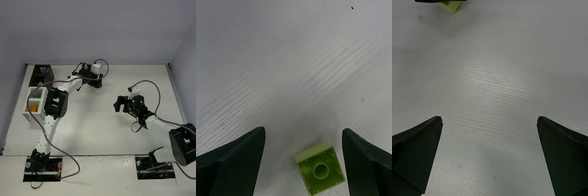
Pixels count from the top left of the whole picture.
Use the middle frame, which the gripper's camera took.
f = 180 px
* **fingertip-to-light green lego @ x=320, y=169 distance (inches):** 1.4
